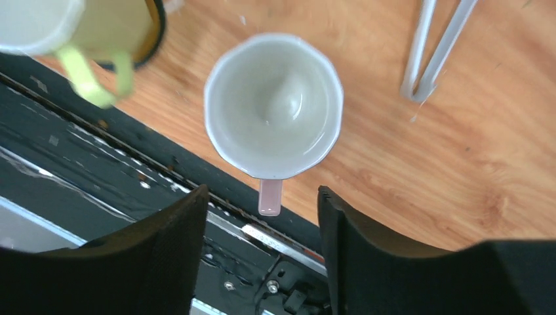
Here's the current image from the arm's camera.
Prompt: Quick one: lateral offset from the jaws to the mug at (103, 31)?
Response: left by 4.4 inches

Prompt: Forward distance along the gripper's pointing direction, fingertips to the mug at (103, 31)?
Response: 4.1 inches

